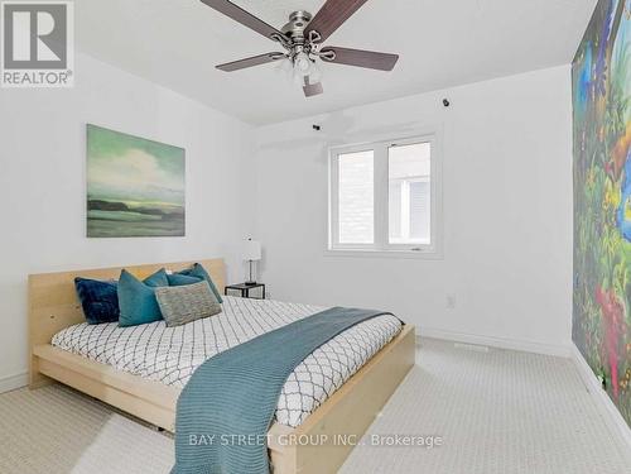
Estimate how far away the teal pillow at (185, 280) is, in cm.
294.3
